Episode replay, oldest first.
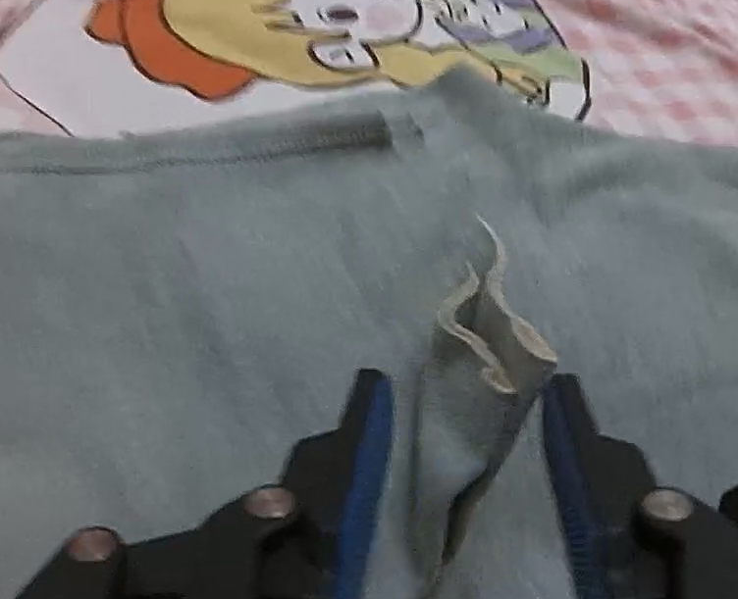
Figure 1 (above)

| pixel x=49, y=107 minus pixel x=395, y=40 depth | -6.0cm |
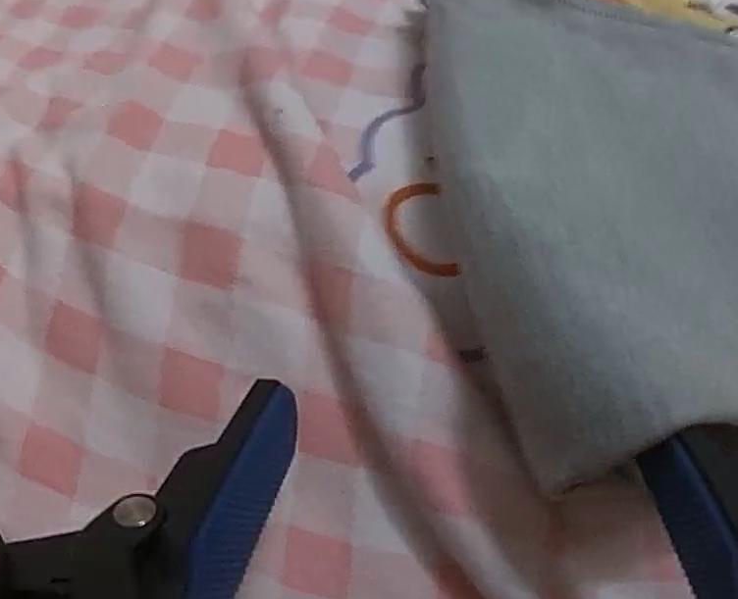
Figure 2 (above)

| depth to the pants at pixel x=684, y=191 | 16.2cm |
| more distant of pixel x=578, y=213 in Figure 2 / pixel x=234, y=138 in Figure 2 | pixel x=234, y=138 in Figure 2 |
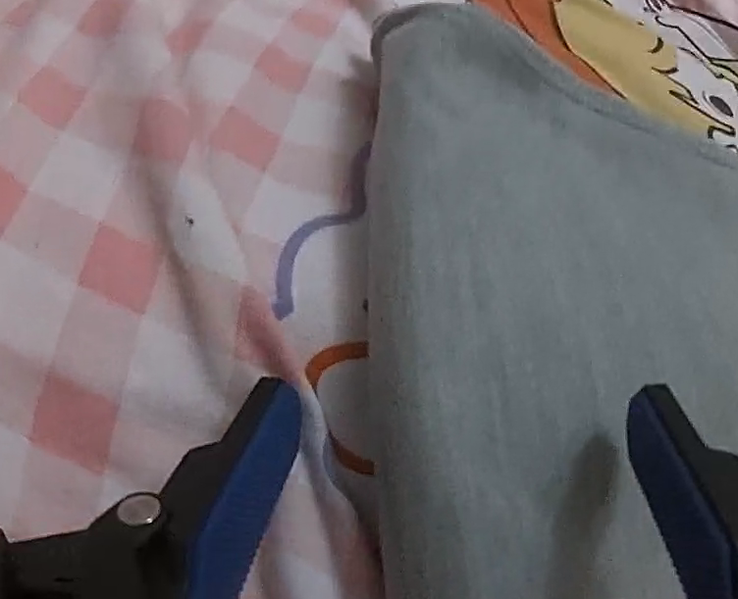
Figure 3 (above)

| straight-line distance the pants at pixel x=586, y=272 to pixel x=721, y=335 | 4.8cm |
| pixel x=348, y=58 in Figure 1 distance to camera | 26.3cm |
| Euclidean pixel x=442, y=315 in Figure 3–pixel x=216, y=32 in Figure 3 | 11.8cm |
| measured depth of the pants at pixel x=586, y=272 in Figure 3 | 14.5cm |
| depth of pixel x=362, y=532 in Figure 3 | 11.3cm |
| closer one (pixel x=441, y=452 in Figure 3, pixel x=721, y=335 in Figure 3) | pixel x=441, y=452 in Figure 3 |
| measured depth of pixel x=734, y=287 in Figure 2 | 14.7cm |
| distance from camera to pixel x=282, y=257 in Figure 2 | 16.0cm |
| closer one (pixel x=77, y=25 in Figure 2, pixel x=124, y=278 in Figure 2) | pixel x=124, y=278 in Figure 2 |
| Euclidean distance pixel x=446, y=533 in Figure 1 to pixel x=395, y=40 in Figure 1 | 22.8cm |
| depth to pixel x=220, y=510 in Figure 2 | 8.4cm |
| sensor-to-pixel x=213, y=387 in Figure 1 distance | 15.9cm |
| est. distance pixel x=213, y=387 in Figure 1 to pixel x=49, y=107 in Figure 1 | 14.8cm |
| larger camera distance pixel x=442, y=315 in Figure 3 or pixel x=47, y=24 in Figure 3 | pixel x=47, y=24 in Figure 3 |
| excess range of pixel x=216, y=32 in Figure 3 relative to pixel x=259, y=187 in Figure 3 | 2.9cm |
